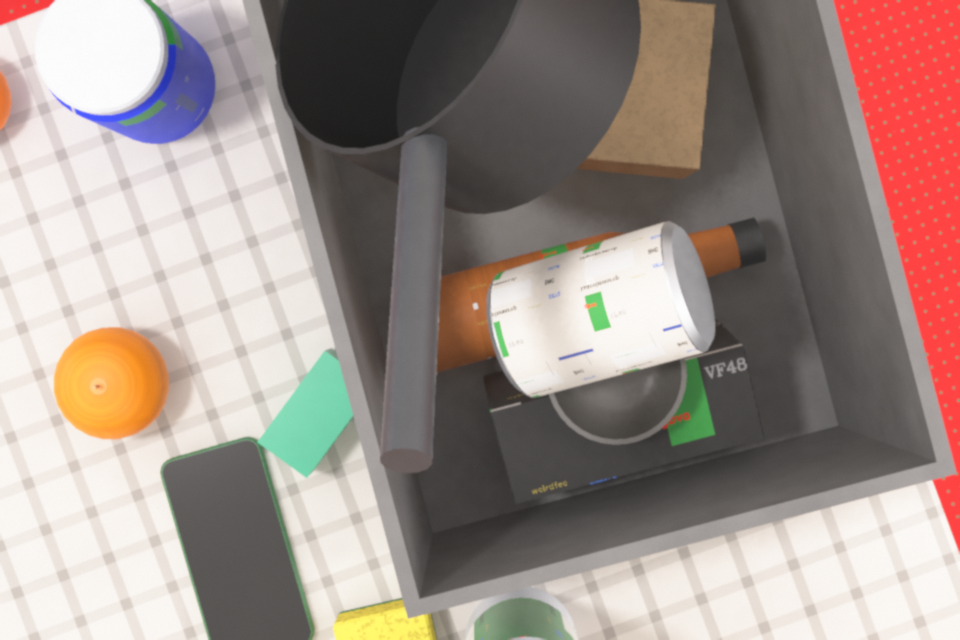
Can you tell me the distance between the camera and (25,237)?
3.287 feet

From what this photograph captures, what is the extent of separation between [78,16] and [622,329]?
0.357 meters

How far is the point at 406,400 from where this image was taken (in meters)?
0.619

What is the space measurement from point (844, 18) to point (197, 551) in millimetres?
1124

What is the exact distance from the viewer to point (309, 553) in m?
1.005

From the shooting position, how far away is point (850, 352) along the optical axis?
2.986ft

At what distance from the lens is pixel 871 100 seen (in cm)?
177.6

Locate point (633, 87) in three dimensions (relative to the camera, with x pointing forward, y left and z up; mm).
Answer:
(918, -95, 144)

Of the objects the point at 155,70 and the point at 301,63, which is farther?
the point at 155,70

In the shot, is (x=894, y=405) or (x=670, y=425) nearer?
(x=894, y=405)

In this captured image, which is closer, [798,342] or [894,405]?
[894,405]

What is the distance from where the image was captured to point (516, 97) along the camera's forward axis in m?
0.701

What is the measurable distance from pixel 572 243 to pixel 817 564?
0.277 meters

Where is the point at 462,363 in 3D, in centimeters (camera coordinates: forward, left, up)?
(95.9, 1.1, -2.8)

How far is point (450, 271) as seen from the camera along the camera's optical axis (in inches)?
39.32

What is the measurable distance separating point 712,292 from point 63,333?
0.439 m

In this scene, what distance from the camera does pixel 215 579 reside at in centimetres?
99.7
